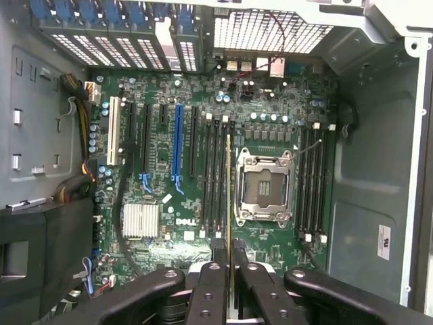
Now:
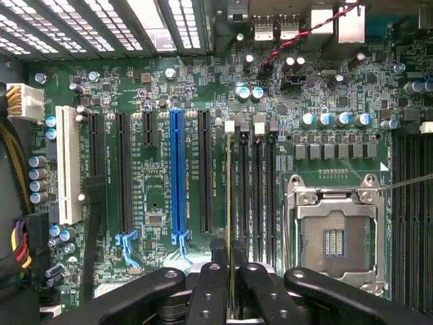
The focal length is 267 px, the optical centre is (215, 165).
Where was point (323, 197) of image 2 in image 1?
[259, 161]
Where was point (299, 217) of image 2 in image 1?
[245, 171]
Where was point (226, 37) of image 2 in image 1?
[212, 64]
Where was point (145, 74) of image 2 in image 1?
[163, 82]
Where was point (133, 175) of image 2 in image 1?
[151, 141]
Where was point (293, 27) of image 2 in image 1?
[248, 64]
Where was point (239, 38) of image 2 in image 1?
[218, 67]
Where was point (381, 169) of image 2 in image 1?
[294, 148]
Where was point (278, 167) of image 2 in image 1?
[235, 142]
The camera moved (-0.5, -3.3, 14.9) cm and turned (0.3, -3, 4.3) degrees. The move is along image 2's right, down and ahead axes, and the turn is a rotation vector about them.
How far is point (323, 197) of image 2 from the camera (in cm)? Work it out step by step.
In image 1: (259, 161)
Lens distortion: small
Corrected for the turn = (259, 161) rotated by (-0.3, 3, -4.3) degrees = (273, 159)
Shift in x = 273 − 323 = -50 px
Pixels from centre = 273 − 215 = 58 px
Depth = (focal length × move right − pixels from centre × move ahead) ÷ shift = (267 × (-0.5) − 58 × 14.9) ÷ (-50) = (-133.5 − 864.2) ÷ (-50) = -997.7 ÷ (-50) = 20.0 cm
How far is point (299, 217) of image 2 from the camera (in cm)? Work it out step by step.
In image 1: (245, 171)
Lens distortion: small
Corrected for the turn = (245, 171) rotated by (-0.3, 3, -4.3) degrees = (260, 170)
Shift in y = 170 − 217 = -47 px
Pixels from centre = 170 − 165 = 5 px
Depth = (focal length × move down − pixels from centre × move ahead) ÷ shift = (267 × (-3.3) − 5 × 14.9) ÷ (-47) = (-881.1 − 74.5) ÷ (-47) = -955.6 ÷ (-47) = 20.3 cm
